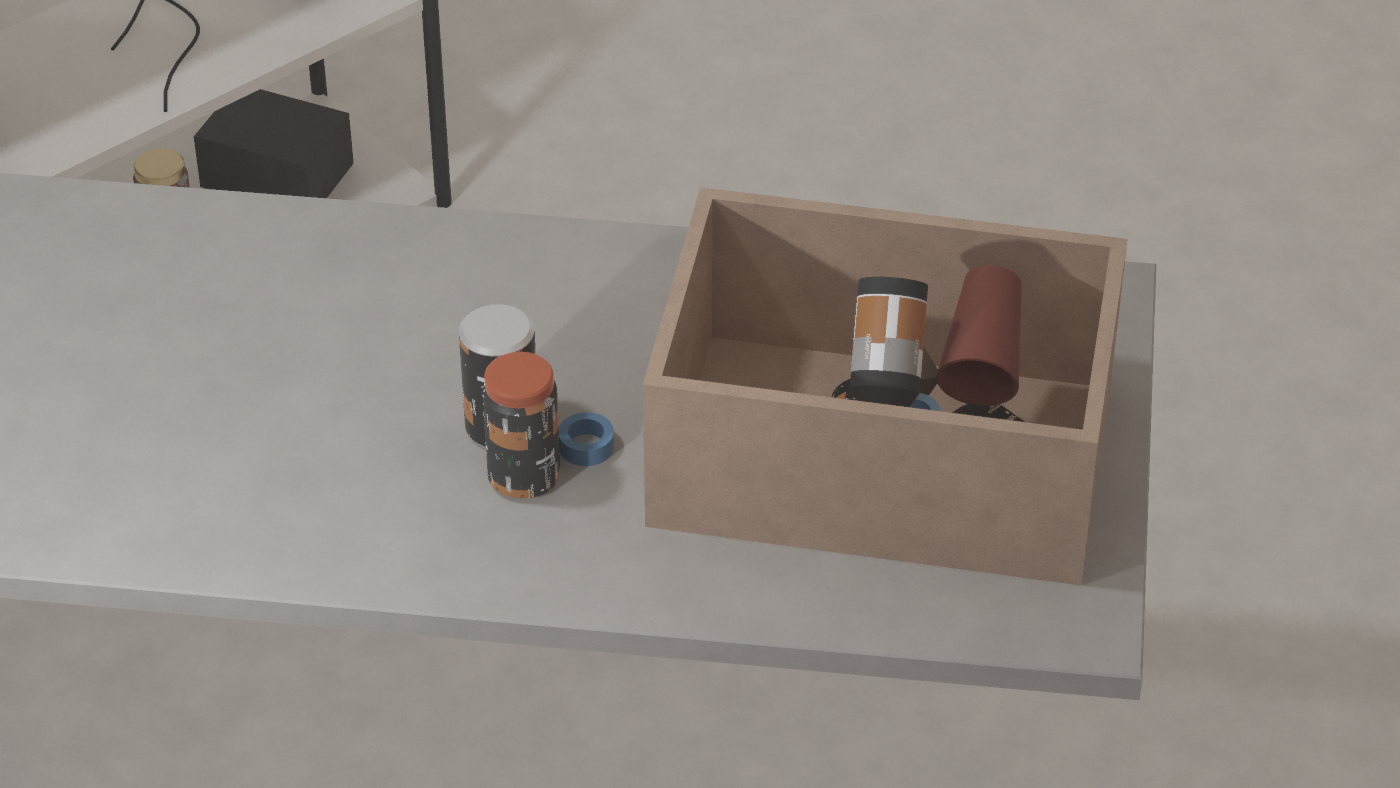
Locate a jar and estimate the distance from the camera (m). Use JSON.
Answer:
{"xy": [521, 425], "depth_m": 2.878}

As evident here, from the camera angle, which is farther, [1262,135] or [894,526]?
[1262,135]

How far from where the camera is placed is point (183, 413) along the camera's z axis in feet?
9.93

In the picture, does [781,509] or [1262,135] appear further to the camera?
[1262,135]

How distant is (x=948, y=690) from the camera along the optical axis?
3.60m

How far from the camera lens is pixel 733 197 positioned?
9.779 feet

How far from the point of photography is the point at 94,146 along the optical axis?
3.76 meters

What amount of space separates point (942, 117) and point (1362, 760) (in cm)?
114.0

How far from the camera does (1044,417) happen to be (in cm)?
301.8

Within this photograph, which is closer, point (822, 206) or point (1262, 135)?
point (822, 206)

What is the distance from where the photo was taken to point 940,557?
9.450 feet

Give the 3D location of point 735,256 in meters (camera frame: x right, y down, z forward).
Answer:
(0.032, -0.123, 3.021)

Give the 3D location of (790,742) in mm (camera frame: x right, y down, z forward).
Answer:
(95, 368, 3549)

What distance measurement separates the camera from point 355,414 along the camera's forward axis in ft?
9.92

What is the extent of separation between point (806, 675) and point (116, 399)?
0.91 metres

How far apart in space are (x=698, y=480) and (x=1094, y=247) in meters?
0.41

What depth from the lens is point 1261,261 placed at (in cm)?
410.7

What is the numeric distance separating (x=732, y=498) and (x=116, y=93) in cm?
125.5
